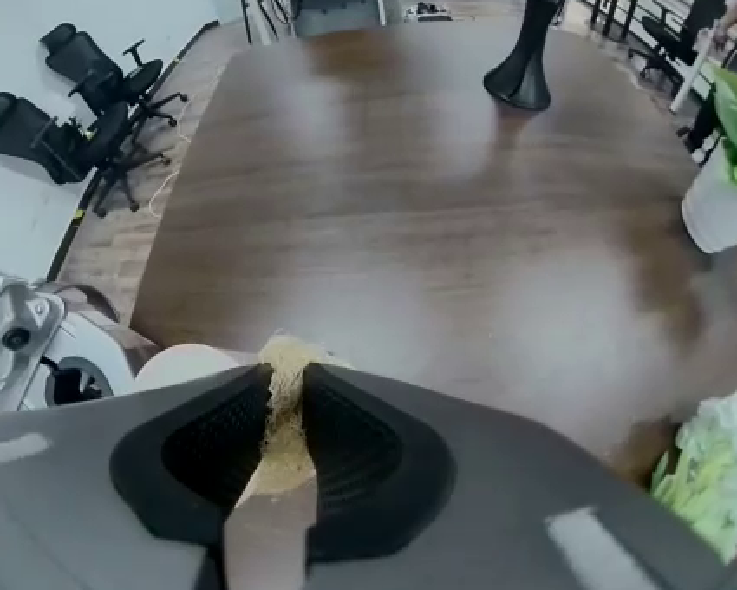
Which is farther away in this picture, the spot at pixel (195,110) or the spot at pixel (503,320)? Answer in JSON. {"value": "spot at pixel (195,110)"}
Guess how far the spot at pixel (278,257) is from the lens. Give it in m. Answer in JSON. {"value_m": 0.224}
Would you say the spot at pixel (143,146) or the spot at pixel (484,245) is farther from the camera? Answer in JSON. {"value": "spot at pixel (143,146)"}
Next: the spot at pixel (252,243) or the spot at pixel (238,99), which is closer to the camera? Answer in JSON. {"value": "spot at pixel (252,243)"}
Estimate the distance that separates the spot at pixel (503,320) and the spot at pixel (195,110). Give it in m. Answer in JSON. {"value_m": 2.381}
